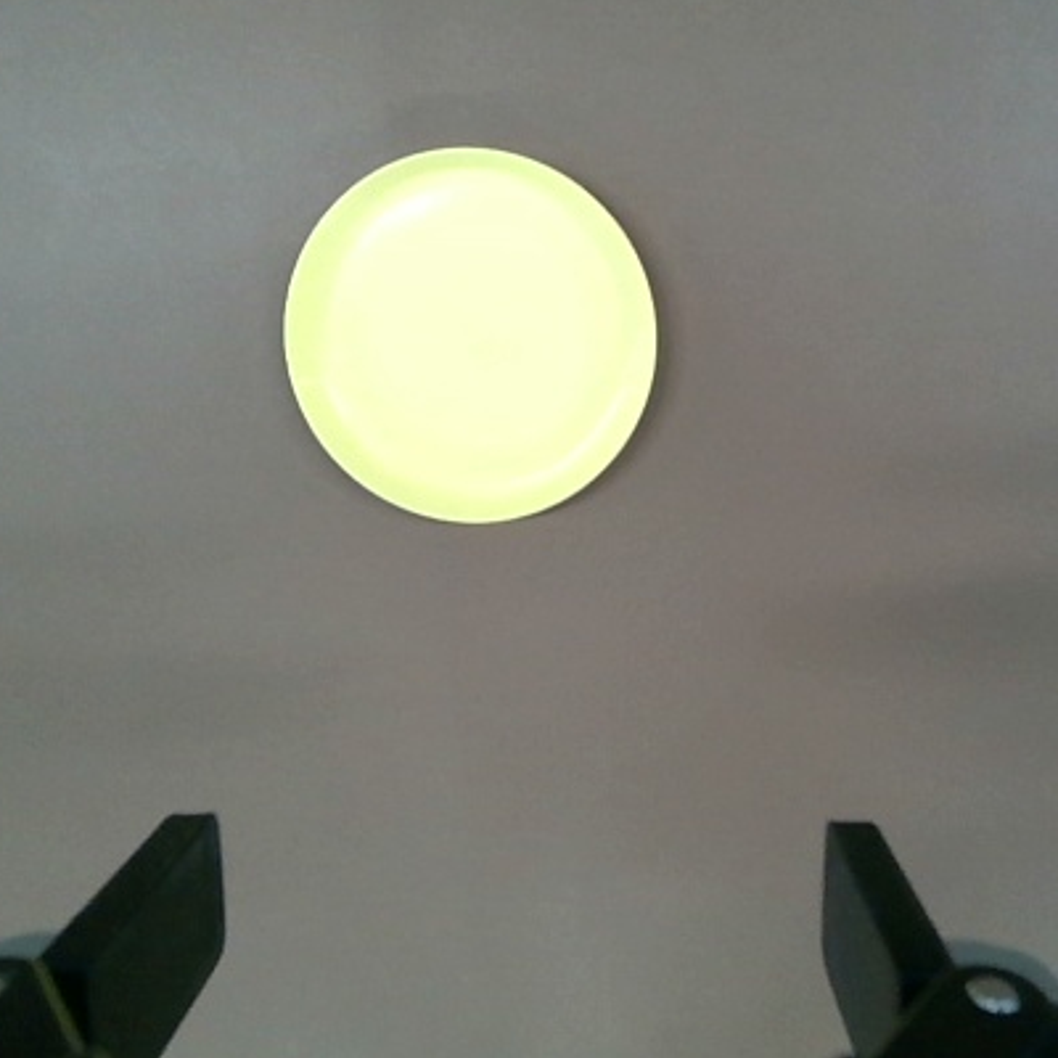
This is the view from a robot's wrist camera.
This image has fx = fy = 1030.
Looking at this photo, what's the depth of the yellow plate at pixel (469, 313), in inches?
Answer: 20.3
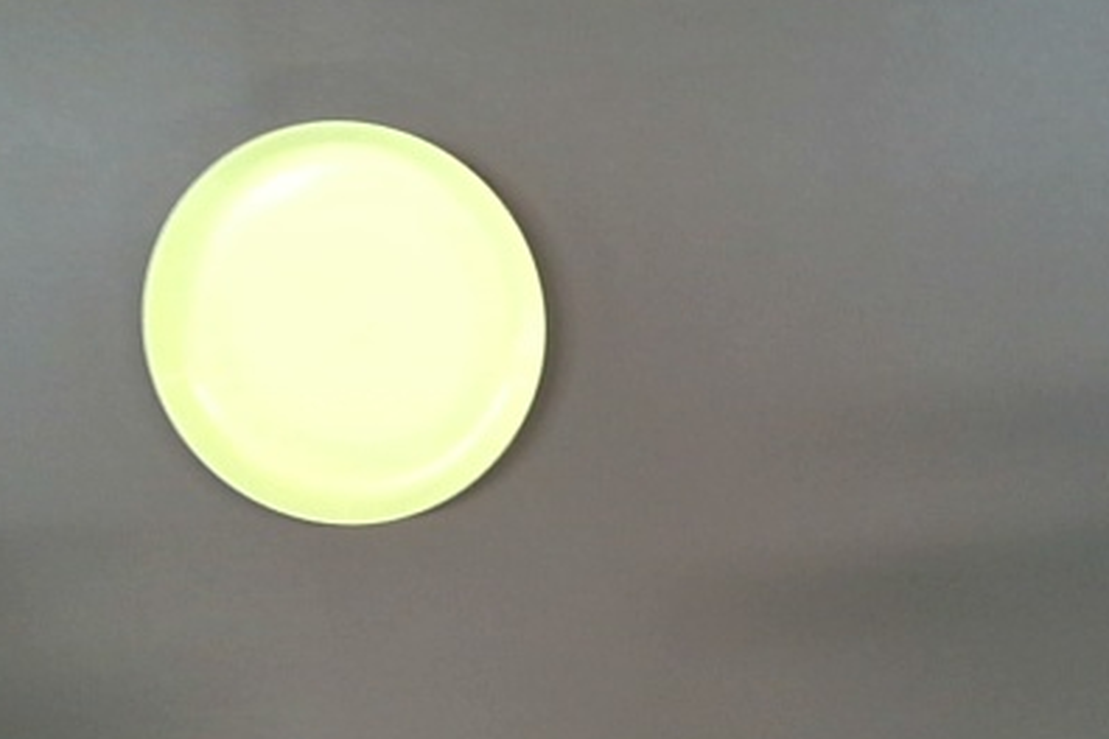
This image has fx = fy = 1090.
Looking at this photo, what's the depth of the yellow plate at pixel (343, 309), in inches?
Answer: 20.0
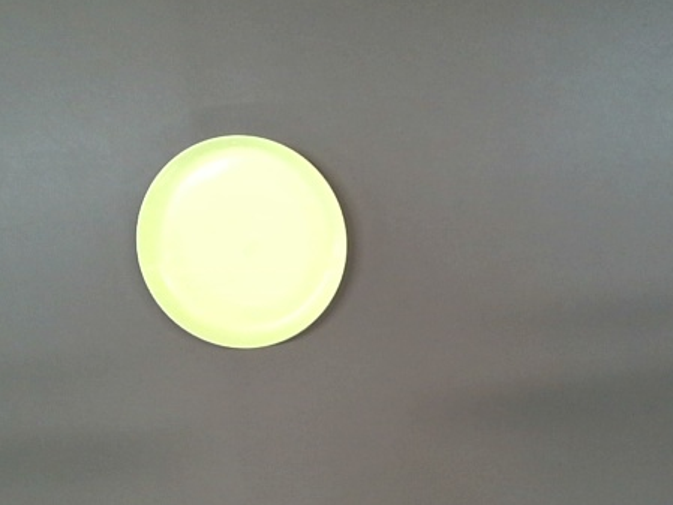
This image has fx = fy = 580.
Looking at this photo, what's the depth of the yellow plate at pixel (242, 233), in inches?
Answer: 20.4
